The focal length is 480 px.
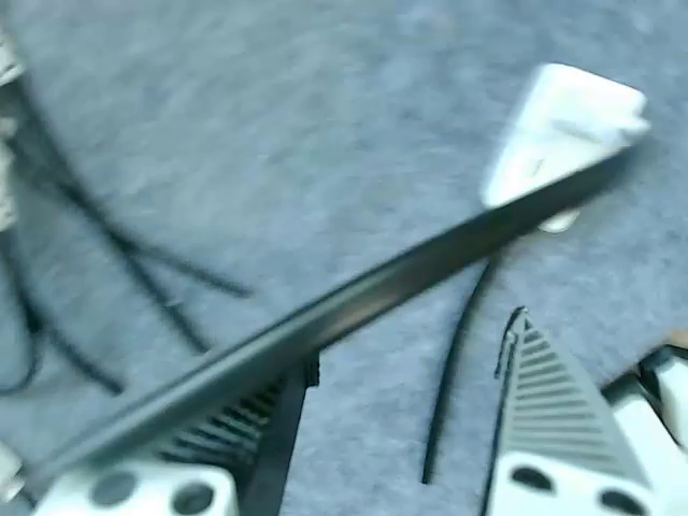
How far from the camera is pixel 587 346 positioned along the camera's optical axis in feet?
0.642

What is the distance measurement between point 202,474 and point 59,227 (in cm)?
17.9

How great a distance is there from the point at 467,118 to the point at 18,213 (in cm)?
19.4

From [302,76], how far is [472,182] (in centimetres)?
7.5

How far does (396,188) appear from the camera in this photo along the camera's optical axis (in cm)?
18.8

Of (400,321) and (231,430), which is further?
(400,321)

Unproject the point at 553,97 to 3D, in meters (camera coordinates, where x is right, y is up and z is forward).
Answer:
(0.073, 0.057, 0.169)

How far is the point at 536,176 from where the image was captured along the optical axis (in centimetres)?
17.8

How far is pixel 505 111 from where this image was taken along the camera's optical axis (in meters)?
0.173

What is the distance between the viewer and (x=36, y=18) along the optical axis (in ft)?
0.612

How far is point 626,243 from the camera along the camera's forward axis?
0.594ft

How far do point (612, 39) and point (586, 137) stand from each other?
32mm

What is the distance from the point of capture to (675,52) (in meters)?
0.160

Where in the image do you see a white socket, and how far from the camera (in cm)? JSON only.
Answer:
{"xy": [558, 124], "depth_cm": 17.1}

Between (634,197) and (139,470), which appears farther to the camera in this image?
(634,197)

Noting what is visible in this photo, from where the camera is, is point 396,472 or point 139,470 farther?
point 396,472

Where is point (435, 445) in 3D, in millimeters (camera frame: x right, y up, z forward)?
(42, -84, 222)

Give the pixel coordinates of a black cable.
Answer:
[375, 290]

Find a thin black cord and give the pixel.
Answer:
(446, 374)

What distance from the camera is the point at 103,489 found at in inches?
2.84
